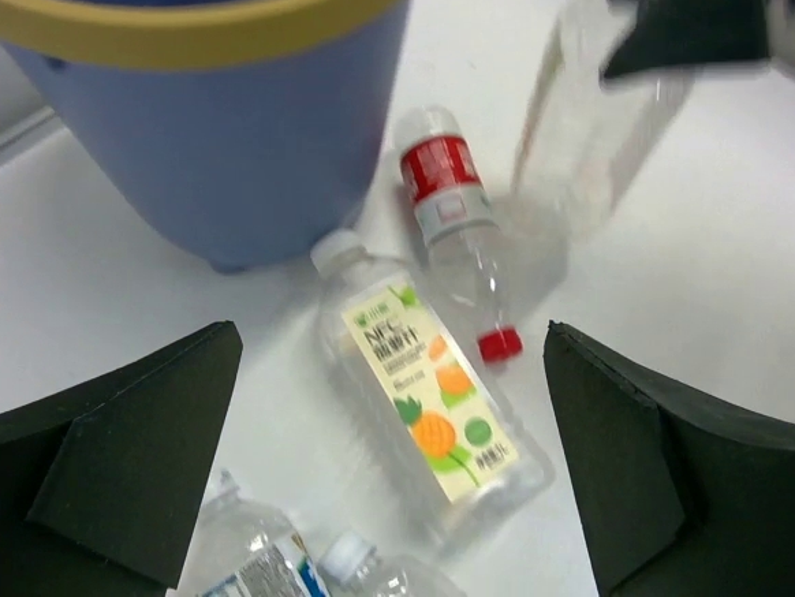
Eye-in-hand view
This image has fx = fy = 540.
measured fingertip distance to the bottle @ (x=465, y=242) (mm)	282
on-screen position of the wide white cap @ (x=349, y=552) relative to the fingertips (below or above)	below
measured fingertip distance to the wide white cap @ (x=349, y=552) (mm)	241
